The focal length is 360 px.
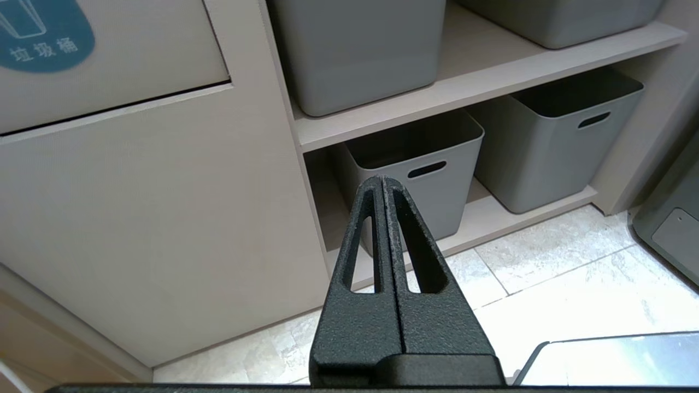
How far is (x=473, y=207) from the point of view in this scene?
91.6 cm

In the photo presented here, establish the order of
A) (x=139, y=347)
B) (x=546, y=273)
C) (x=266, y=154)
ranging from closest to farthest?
(x=266, y=154) → (x=139, y=347) → (x=546, y=273)

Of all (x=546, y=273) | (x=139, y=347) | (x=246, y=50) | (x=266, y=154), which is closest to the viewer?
(x=246, y=50)

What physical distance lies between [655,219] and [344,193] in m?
0.715

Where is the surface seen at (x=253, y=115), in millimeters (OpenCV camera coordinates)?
(-122, -102, 452)

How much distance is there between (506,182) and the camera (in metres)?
0.862

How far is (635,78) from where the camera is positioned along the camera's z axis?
2.417ft

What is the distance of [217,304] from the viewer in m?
0.670

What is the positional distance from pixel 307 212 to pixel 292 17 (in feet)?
0.947

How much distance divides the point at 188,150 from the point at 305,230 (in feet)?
0.790

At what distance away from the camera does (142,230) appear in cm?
50.4

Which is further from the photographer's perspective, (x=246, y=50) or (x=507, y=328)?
(x=507, y=328)

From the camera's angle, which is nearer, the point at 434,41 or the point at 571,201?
the point at 434,41

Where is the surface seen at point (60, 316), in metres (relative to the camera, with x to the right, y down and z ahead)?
(-0.444, 0.184, 0.538)

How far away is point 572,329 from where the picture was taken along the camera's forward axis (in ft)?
2.378

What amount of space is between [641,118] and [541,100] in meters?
0.257

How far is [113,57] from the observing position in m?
0.372

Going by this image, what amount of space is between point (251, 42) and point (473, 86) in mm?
367

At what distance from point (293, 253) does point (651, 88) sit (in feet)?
2.583

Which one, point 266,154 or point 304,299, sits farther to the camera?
point 304,299

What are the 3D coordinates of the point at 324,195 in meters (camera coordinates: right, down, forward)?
(-0.070, -0.002, 1.000)

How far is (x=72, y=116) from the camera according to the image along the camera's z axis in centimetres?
39.7

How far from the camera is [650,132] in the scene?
74.1cm
